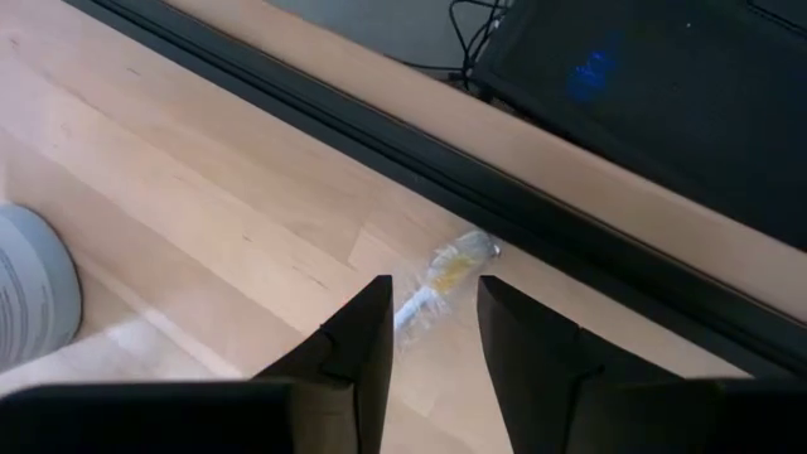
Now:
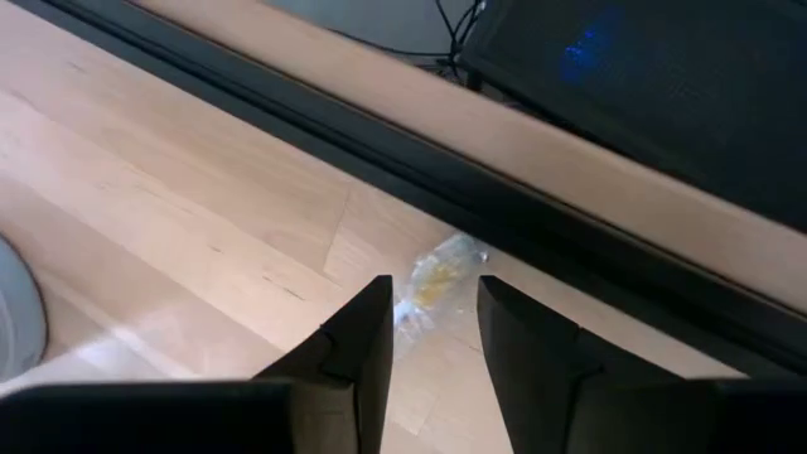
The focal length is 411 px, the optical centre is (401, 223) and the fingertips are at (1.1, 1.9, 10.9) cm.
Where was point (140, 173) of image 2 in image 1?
[182, 167]
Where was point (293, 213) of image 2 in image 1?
[323, 208]
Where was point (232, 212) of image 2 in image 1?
[266, 205]
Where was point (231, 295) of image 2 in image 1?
[259, 282]
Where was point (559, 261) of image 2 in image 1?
[566, 257]
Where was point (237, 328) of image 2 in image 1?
[263, 314]
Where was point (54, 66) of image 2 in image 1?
[109, 66]
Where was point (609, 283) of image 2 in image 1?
[610, 277]
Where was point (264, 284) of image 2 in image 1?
[291, 272]
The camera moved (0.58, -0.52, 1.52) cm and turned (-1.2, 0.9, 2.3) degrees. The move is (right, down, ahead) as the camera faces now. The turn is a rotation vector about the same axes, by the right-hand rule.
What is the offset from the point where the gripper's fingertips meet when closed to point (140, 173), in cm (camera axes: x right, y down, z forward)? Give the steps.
Same point in image 1: (182, 167)
Lens distortion: small
Corrected for the turn = (182, 167) rotated by (1.2, -0.9, -2.3) degrees = (171, 167)
Parallax in x = 171 - 140 = 31 px
Pixels from centre = 171 - 401 = -230 px
Depth = (focal length * move right - pixels from centre * move ahead) / parallax = (411 * 0.58 - (-230) * 1.52) / 31 = (238.38 - (-349.6)) / 31 = 587.98 / 31 = 19.0 cm
Right of the camera = (x - centre x) * depth / focal length = (140 - 401) * 19.0 / 411 = -12.1 cm
Down from the camera = (y - centre y) * depth / focal length = (173 - 223) * 19.0 / 411 = -2.3 cm
Offset = (right, down, depth) - fingertips = (-12.1, -2.3, 19.0) - (1.1, 1.9, 10.9) = (-13.2, -4.2, 8.1) cm
Between the fingers? no
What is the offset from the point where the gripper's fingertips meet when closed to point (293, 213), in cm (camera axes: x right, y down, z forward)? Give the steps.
Same point in image 1: (323, 208)
Lens distortion: small
Corrected for the turn = (323, 208) rotated by (1.2, -0.9, -2.3) degrees = (316, 203)
Parallax in x = 316 - 293 = 23 px
Pixels from centre = 316 - 401 = -85 px
Depth = (focal length * move right - pixels from centre * move ahead) / parallax = (411 * 0.58 - (-85) * 1.52) / 23 = (238.38 - (-129.2)) / 23 = 367.58 / 23 = 16.0 cm
Right of the camera = (x - centre x) * depth / focal length = (293 - 401) * 16.0 / 411 = -4.2 cm
Down from the camera = (y - centre y) * depth / focal length = (213 - 223) * 16.0 / 411 = -0.4 cm
Offset = (right, down, depth) - fingertips = (-4.2, -0.4, 16.0) - (1.1, 1.9, 10.9) = (-5.3, -2.3, 5.1) cm
Between the fingers? no
